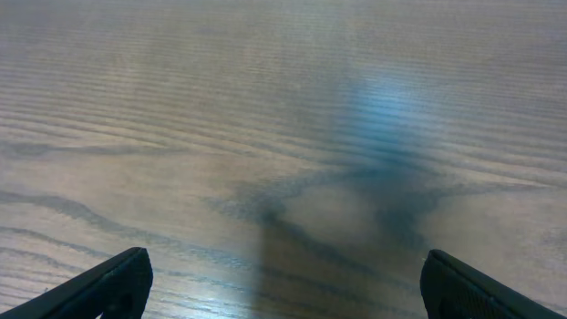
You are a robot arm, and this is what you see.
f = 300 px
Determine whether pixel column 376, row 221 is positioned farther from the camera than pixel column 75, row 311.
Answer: Yep
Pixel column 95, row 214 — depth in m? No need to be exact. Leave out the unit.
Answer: 0.21
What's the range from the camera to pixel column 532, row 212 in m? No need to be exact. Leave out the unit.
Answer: 0.19
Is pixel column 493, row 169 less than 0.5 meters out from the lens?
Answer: Yep
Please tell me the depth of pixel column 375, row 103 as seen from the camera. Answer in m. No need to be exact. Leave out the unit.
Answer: 0.23
